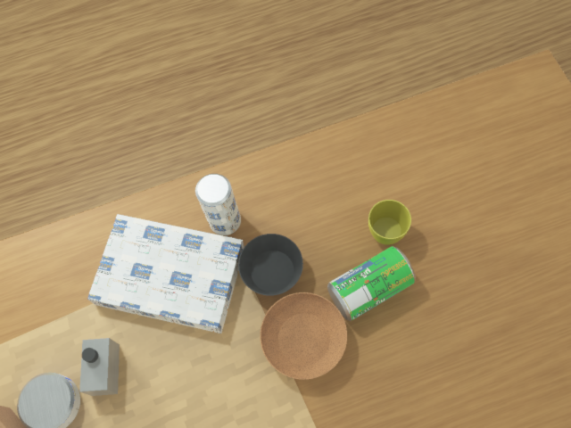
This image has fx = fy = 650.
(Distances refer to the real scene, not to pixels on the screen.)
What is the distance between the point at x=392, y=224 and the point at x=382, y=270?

0.11m.

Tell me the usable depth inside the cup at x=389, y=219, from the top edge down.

0.05m.

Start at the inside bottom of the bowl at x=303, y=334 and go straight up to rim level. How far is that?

0.03m.

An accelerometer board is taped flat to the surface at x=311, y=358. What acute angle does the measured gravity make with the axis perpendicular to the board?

1°.

